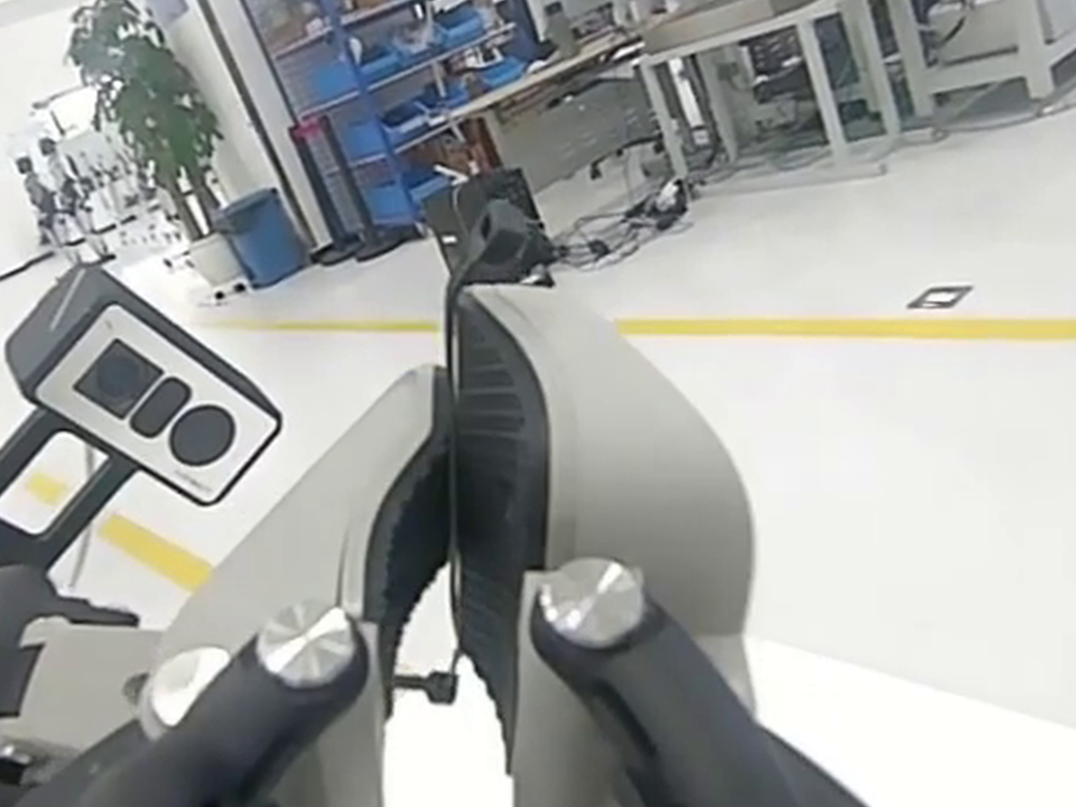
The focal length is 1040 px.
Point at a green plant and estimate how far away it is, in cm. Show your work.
Position in the image: (126, 56)
Edges: (81, 5), (219, 205)
Size in pixels = √((219 − 81)² + (205 − 5)²) = 243 px
True size ≈ 129.0 cm
Distance from the camera = focal length × true size / size in pixels = 1040 × 129.0 / 243 = 552.1 cm
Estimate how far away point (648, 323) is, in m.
3.217
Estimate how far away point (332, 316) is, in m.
4.797
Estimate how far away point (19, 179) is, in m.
7.249
